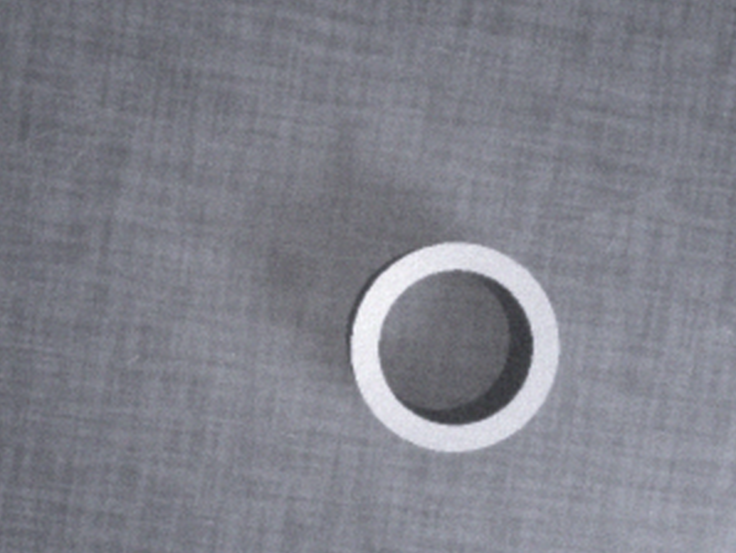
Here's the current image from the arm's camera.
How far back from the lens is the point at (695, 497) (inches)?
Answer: 19.1 in.
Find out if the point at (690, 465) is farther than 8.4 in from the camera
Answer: Yes.
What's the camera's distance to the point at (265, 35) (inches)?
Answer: 18.2 in.
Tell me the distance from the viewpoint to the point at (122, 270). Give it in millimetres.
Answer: 458 mm.
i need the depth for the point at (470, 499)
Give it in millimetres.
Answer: 475 mm.
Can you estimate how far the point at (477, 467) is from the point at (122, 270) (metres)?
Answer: 0.217 m.
